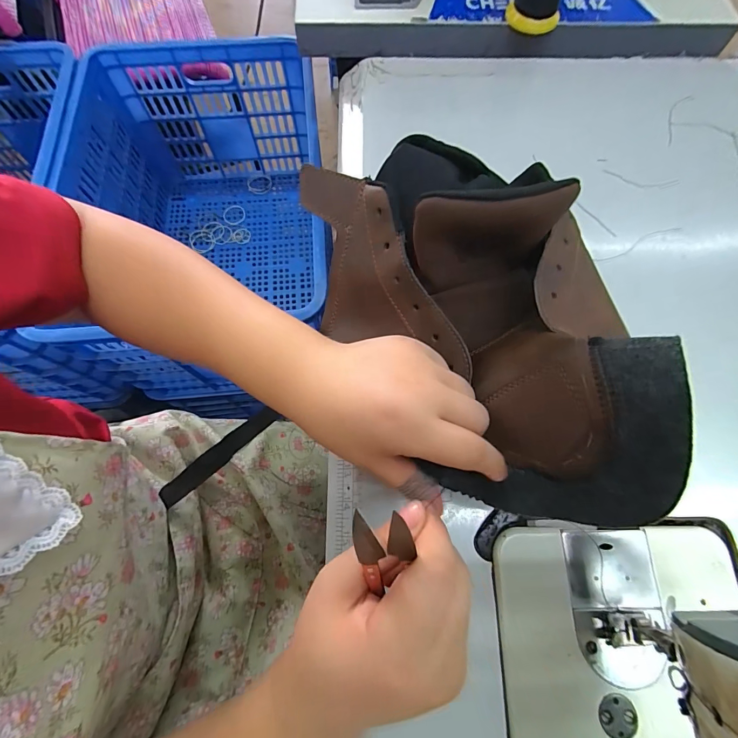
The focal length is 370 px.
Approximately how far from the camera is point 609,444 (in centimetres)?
17.7

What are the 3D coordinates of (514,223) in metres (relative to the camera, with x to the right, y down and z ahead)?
(0.083, -0.083, 0.210)

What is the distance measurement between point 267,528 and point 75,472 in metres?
0.258

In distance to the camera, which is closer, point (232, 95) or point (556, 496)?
point (556, 496)

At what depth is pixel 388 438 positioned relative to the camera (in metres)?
0.198

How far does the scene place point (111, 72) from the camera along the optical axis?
0.672 metres

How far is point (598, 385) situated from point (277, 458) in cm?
38.0

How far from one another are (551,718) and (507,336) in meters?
0.254

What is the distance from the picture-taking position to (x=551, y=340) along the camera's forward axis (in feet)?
0.696

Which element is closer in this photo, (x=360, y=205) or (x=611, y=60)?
(x=360, y=205)

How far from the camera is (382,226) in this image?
0.256m

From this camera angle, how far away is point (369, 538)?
157 mm

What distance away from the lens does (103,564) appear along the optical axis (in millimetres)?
226

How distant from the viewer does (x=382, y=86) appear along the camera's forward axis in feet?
1.416

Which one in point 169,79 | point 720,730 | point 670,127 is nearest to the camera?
point 720,730

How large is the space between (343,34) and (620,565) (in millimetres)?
605

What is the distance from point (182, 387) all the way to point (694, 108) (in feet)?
2.817

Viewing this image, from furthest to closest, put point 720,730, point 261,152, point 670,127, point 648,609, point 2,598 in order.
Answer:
point 261,152 > point 670,127 > point 648,609 > point 2,598 > point 720,730

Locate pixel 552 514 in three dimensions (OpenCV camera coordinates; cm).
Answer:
(10.8, 8.6, 22.0)

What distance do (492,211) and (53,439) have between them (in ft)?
0.901

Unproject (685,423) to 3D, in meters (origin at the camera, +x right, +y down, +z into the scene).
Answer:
(0.131, 0.022, 0.153)

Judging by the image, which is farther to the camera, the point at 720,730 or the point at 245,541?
the point at 245,541

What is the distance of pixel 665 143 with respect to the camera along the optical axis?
405 mm
